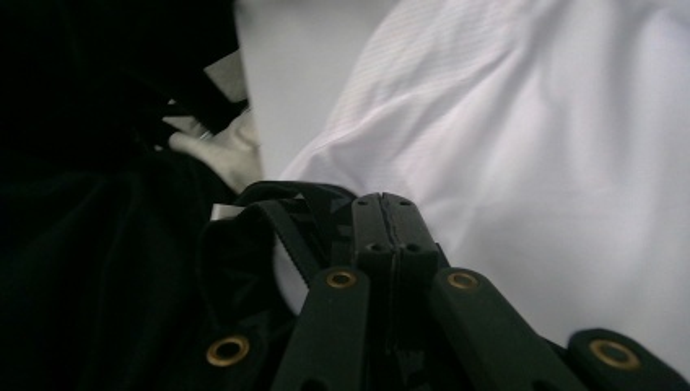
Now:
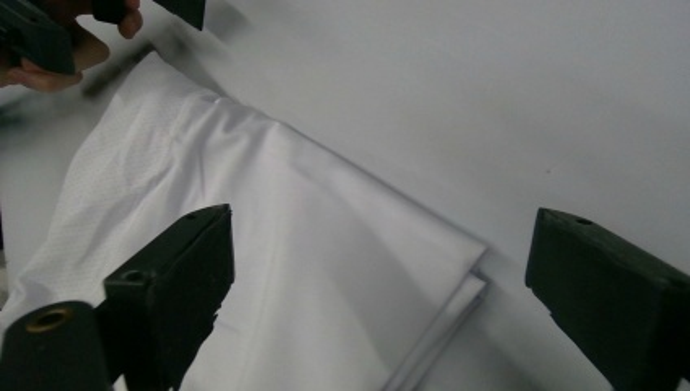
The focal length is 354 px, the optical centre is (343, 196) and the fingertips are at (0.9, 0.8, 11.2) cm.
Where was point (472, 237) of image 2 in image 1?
out of view
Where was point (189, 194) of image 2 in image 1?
[521, 93]
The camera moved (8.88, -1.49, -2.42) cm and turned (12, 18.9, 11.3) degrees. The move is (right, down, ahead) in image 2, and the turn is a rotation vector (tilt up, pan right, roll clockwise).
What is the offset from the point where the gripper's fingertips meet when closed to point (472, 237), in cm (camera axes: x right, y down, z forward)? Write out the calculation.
Match in image 1: out of view, so can't triangulate
Depth by eye ≈ 13.2 cm
Right of the camera = (x − centre x) × depth / focal length = (472 − 343) × 13.2 / 354 = 4.8 cm
Down from the camera = (y − centre y) × depth / focal length = (237 − 196) × 13.2 / 354 = 1.5 cm
Offset = (right, down, depth) − fingertips = (4.8, 1.5, 13.2) − (0.9, 0.8, 11.2) = (3.9, 0.7, 2.0) cm
Between the fingers? no
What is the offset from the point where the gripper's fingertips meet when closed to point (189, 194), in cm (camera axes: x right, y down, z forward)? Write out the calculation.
Match in image 1: (521, 93)
Lens distortion: small
Corrected for the turn = (521, 93) rotated by (-12, -18.9, -11.3) degrees = (374, 158)
Shift in x = 374 − 189 = 185 px
Pixels from centre = 374 − 343 = 31 px
Depth = (focal length × move right − pixels from centre × move ahead) / shift = (354 × 8.88 − 31 × (-2.42)) / 185 = (3143.52 − (-75.02)) / 185 = 3218.54 / 185 = 17.4 cm
Right of the camera = (x − centre x) × depth / focal length = (189 − 343) × 17.4 / 354 = -7.6 cm
Down from the camera = (y − centre y) × depth / focal length = (194 − 196) × 17.4 / 354 = -0.1 cm
Offset = (right, down, depth) − fingertips = (-7.6, -0.1, 17.4) − (0.9, 0.8, 11.2) = (-8.5, -0.9, 6.2) cm
Between the fingers? no
